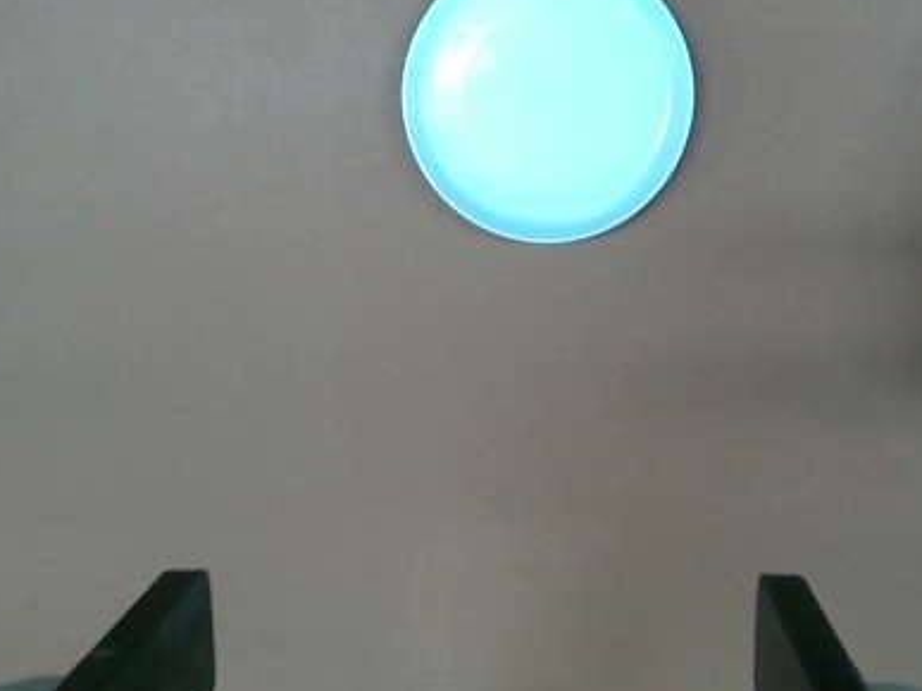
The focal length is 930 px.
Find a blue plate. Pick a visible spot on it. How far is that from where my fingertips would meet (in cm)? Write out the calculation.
Where the fingertips would meet: at (483, 626), depth ≈ 16.4 cm
Blue plate: at (546, 86), depth ≈ 59.6 cm
Ahead = object depth − fingertip depth = 59.6 − 16.4 = 43.2 cm
Right of the fingertips ≈ 1.4 cm
Down from the fingertips ≈ -18.5 cm
Straight-line distance = √(ahead² + right² + down²) = √(43.2² + 1.4² + (-18.5)²) = 47.0 cm
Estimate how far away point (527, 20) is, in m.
0.59
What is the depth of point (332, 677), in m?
0.68
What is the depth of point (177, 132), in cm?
62.0
